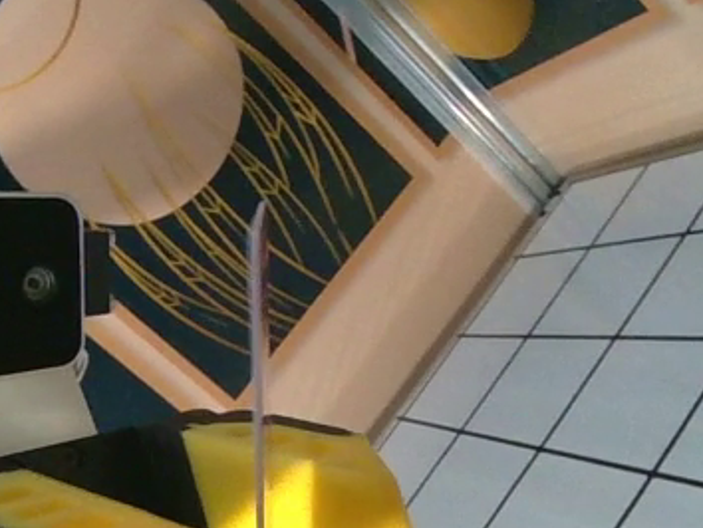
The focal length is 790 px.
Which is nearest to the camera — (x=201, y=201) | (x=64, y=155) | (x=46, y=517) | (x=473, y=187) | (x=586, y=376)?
(x=46, y=517)

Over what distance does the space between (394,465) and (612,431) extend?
0.219 meters

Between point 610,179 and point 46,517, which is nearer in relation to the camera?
point 46,517

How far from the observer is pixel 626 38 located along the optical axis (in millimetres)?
707

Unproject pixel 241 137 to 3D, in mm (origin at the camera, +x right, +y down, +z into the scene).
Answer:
(-112, -125, 794)

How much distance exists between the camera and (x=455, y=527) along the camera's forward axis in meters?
0.556

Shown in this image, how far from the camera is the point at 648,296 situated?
1.959ft

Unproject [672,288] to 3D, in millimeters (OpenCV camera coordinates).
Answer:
(221, 19, 582)

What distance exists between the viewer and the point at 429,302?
0.866 m

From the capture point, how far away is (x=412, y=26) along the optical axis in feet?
2.778

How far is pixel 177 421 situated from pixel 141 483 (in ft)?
0.058

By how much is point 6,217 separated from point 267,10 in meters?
0.689

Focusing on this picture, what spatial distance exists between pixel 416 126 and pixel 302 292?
222 millimetres

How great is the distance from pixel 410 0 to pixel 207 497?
0.743 m

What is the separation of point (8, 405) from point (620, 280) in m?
0.543

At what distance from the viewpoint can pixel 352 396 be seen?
819mm

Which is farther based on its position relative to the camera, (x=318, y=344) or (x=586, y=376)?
(x=318, y=344)

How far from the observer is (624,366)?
559 millimetres

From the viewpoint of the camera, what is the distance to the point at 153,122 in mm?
758

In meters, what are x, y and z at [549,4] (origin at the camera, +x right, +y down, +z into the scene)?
(0.167, -0.222, 0.731)

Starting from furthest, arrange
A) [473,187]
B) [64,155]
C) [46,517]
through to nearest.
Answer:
[473,187]
[64,155]
[46,517]

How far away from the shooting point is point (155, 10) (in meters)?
0.768

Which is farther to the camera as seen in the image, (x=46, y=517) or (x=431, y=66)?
(x=431, y=66)
